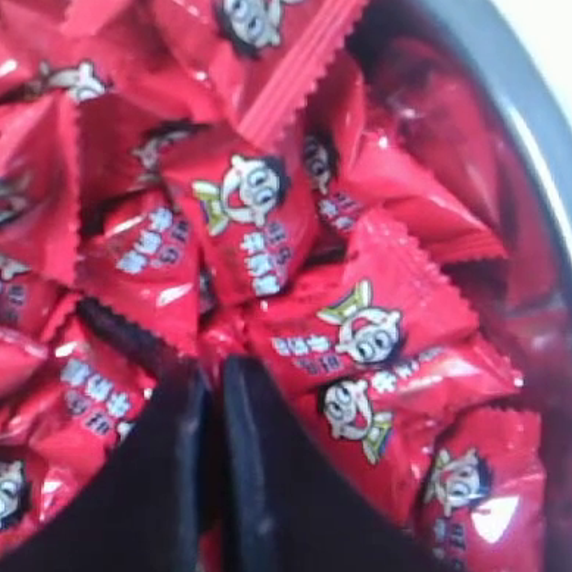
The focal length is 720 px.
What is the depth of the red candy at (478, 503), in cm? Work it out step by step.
True span ≈ 2.0 cm
Edges: (424, 503), (542, 504)
Span in the image = √((542 - 424)² + (504 - 503)²) = 118 px
Distance = focal length · true span / span in the image = 720 · 2.0 / 118 = 12.2 cm
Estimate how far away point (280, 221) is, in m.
0.123
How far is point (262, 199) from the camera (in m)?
0.120
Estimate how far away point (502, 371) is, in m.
0.128
